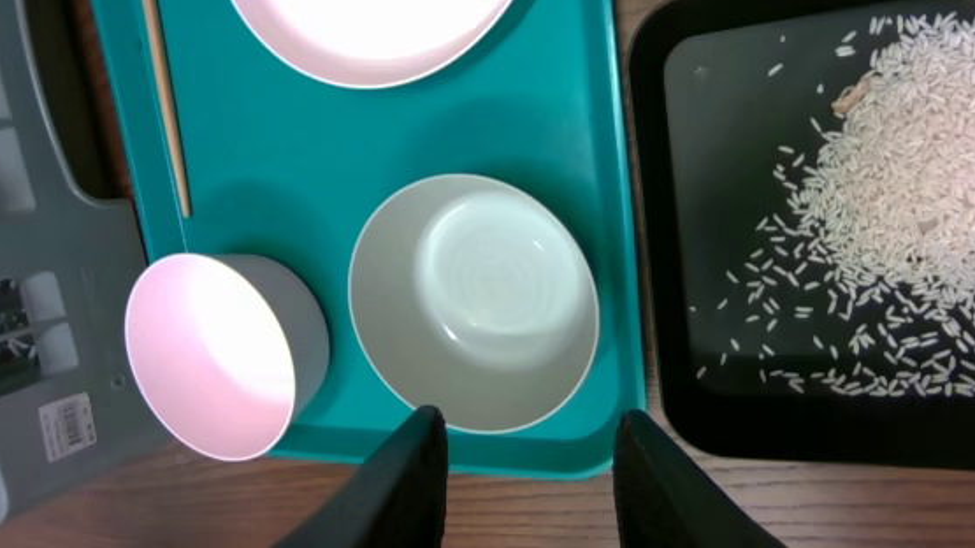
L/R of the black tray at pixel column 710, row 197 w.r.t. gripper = Right.
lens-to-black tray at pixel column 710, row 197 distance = 258 mm.
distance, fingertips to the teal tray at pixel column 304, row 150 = 273 mm.
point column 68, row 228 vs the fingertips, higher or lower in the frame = Higher.
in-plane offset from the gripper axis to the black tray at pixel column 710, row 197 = 82 mm to the right, 23 mm down.
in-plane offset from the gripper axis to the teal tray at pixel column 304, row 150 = 128 mm to the left, 22 mm down.
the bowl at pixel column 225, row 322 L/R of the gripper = Left.
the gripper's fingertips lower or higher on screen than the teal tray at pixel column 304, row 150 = Lower.
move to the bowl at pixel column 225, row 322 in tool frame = 189 mm to the left, 128 mm down, 223 mm forward.
